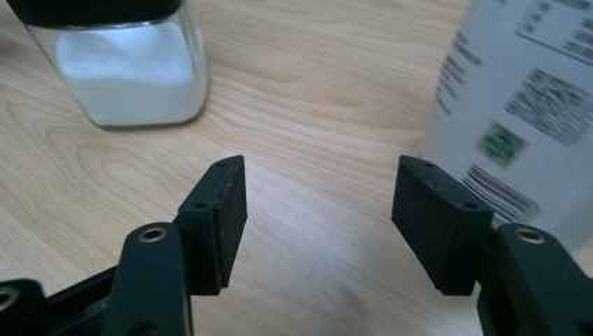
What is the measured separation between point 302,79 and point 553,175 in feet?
0.54

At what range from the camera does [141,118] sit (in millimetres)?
178

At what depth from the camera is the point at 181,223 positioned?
7.2 centimetres

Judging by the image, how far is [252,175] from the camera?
16.7 centimetres

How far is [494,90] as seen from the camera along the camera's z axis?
0.330ft

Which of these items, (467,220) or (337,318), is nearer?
(467,220)

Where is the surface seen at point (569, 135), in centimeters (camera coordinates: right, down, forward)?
(7.8, -0.9, 8.6)

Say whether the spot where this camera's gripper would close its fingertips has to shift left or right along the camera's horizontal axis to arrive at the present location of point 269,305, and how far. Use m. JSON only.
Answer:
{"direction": "left", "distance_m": 0.020}

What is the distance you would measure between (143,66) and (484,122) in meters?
0.16

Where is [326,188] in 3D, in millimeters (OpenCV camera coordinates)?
(16, 11, 162)

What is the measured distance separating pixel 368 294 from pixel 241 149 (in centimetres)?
10.4

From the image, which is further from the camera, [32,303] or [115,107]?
[115,107]

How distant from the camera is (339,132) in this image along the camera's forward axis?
19.0 cm

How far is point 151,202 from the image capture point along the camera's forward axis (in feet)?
0.51

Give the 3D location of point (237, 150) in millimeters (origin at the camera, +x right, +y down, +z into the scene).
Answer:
(-35, -10, 179)

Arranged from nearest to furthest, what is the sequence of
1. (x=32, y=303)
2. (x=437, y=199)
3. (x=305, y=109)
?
(x=32, y=303) < (x=437, y=199) < (x=305, y=109)

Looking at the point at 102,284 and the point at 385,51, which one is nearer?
the point at 102,284

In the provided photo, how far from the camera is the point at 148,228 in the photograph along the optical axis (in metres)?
0.07

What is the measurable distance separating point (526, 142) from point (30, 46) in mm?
339

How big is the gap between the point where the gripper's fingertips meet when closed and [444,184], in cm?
4.3

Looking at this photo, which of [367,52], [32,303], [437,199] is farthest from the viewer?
[367,52]

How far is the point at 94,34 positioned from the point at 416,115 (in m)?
0.19

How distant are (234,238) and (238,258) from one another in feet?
0.18

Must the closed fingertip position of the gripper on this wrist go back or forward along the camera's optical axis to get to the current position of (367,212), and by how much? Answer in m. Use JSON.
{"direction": "forward", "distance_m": 0.041}

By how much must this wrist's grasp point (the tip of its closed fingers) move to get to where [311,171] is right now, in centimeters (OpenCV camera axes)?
(0.0, -0.5, 5.7)

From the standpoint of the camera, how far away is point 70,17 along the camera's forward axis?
13.0 centimetres

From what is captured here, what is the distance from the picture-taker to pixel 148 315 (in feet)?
0.16
